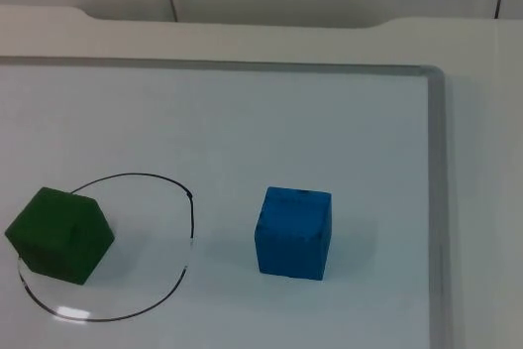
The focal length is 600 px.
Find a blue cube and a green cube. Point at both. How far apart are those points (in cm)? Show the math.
Blue cube: at (294, 233), depth ≈ 42.7 cm
Green cube: at (59, 235), depth ≈ 44.0 cm
Difference across the image ≈ 17.0 cm
Depth difference = 44.0 − 42.7 = 1.3 cm
Straight-line distance = √(difference across the image² + depth difference²) = √(17.0² + 1.3²) = 17.0 cm
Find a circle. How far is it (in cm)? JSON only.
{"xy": [189, 213], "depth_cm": 51.7}
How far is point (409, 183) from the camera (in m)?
0.527
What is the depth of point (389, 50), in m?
0.672
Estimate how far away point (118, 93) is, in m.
0.633
